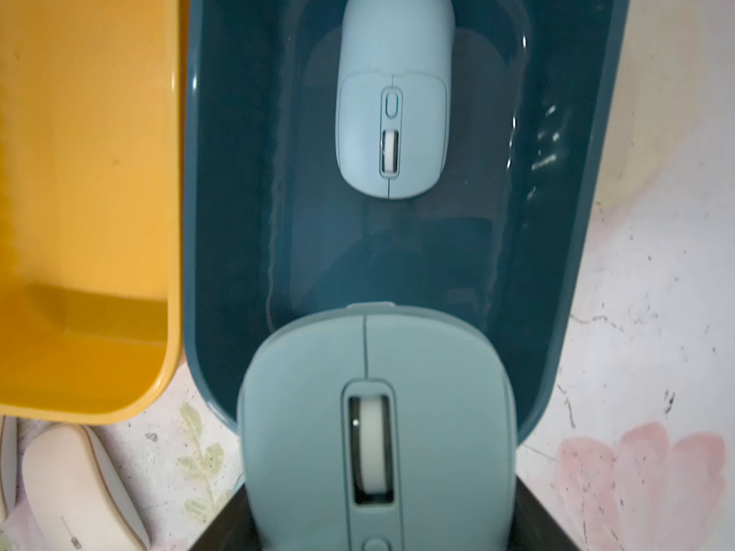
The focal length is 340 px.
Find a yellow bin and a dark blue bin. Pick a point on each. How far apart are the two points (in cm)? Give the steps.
Yellow bin: pixel (38, 83), depth ≈ 20.4 cm
Dark blue bin: pixel (296, 248), depth ≈ 20.5 cm
Gap in the image plane ≈ 18.0 cm
Depth gap = 20.5 − 20.4 = 0.1 cm
Straight-line distance = √(gap in the image plane² + depth gap²) = √(18.0² + 0.1²) = 18.0 cm
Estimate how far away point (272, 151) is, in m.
0.194
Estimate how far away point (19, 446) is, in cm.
24.9
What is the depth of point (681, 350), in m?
0.203
